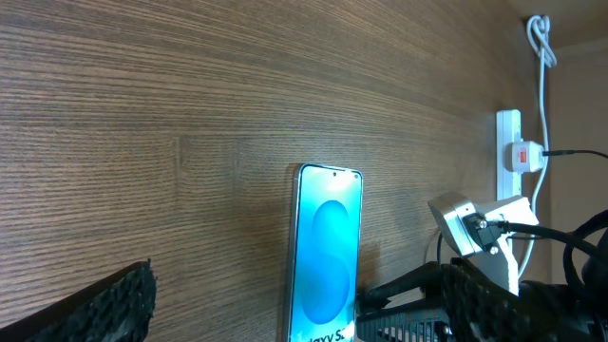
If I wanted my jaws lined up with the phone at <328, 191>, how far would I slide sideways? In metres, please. 0.019m to the right, roughly.
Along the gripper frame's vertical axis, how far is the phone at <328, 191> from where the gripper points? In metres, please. Go 0.047m down.
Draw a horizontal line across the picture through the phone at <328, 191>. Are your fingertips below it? Yes.
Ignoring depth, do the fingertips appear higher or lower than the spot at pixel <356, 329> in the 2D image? The fingertips are higher in the 2D image.
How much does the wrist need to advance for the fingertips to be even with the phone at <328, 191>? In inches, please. I'd say 5.4in.
